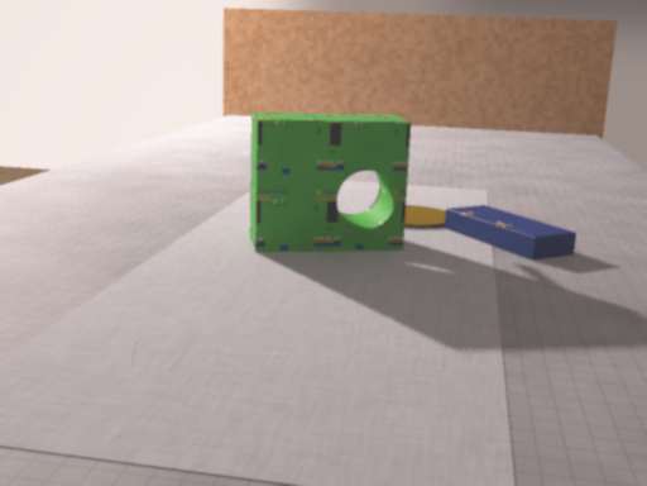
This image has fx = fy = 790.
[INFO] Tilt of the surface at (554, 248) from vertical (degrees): 0
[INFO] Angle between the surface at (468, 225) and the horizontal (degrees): 90
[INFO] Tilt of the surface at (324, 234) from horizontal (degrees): 90
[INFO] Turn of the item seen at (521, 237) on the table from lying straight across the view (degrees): 61
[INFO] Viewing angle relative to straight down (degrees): 75
